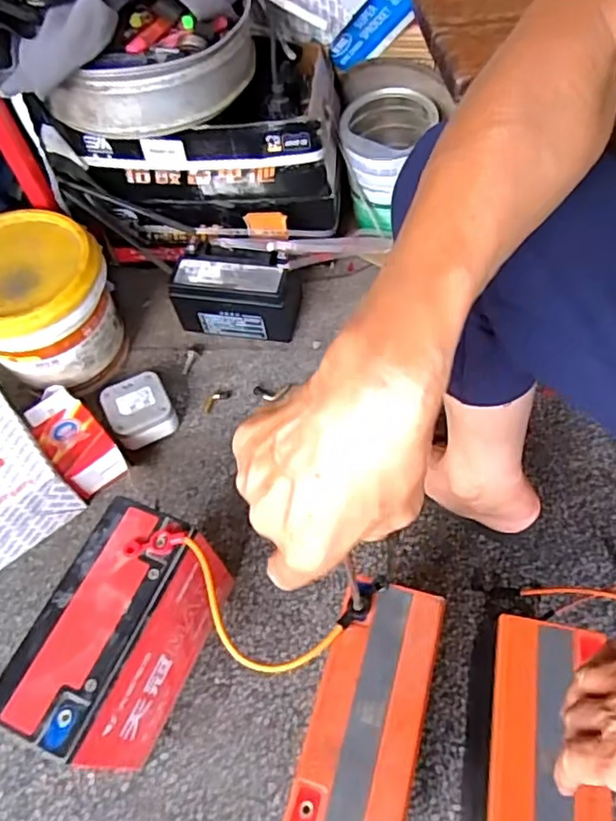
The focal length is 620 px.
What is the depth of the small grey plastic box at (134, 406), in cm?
73.6
